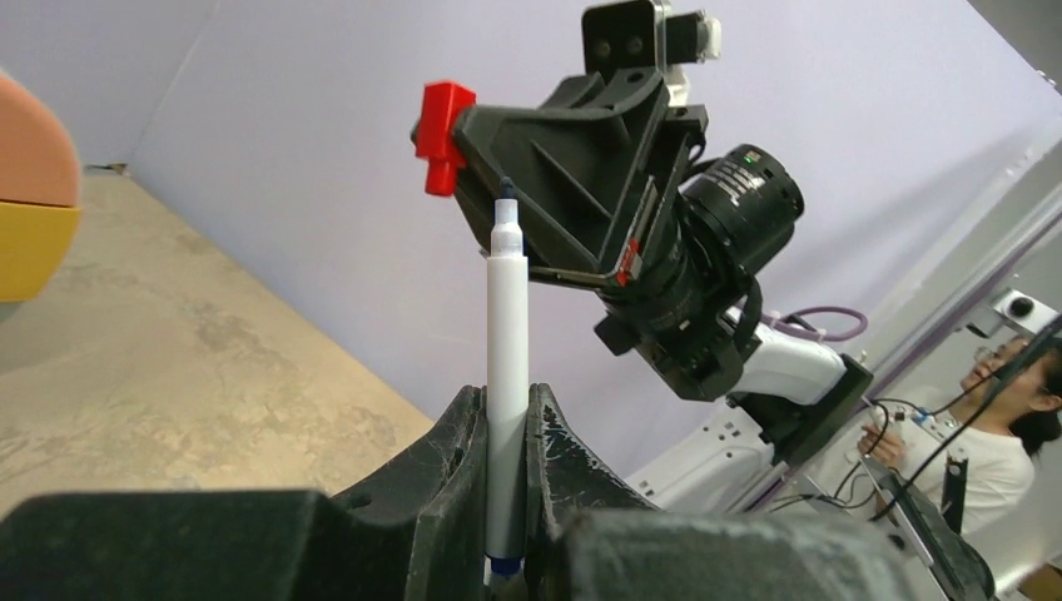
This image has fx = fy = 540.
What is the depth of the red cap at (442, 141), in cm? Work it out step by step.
Real size: about 3.4 cm
Edge pixels: (434, 195), (451, 82)
Size in pixels = sqrt((451 - 434)^2 + (195 - 82)^2) = 114 px
Depth = focal length * real size / size in pixels = 540 * 3.4 / 114 = 16.1 cm
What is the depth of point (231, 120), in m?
0.771
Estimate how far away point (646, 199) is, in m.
0.221
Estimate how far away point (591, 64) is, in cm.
28.1
